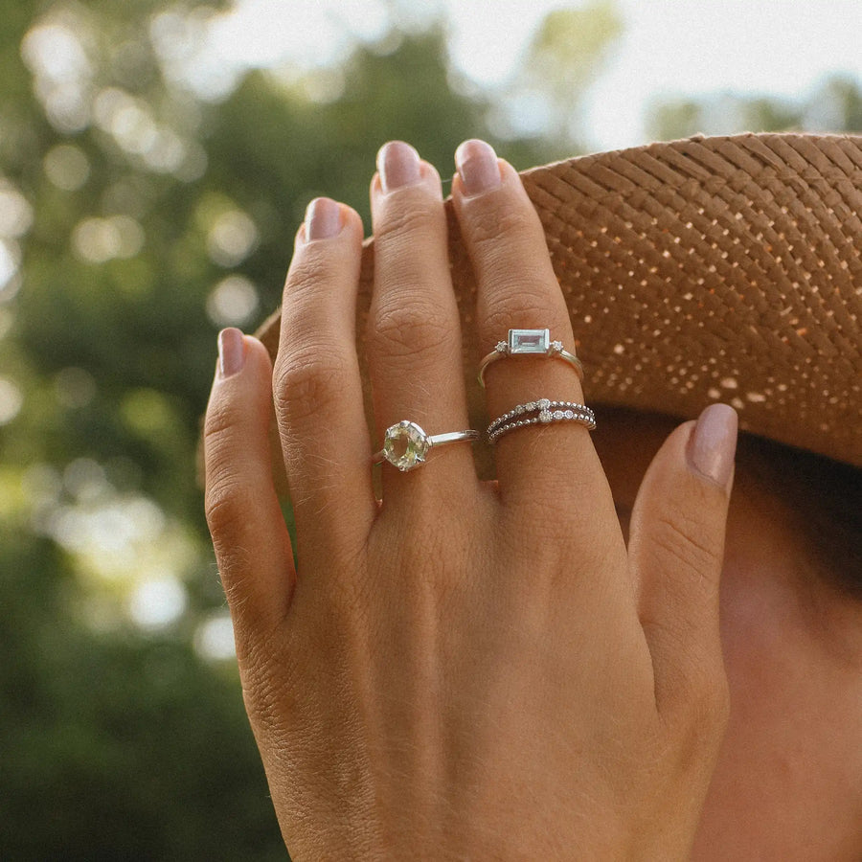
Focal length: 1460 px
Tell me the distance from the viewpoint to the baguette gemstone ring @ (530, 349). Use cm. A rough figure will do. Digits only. 27
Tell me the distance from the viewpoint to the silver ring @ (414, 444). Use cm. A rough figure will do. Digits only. 27
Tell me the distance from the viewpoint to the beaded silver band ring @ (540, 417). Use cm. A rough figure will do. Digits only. 27
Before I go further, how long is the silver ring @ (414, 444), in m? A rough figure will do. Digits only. 0.02
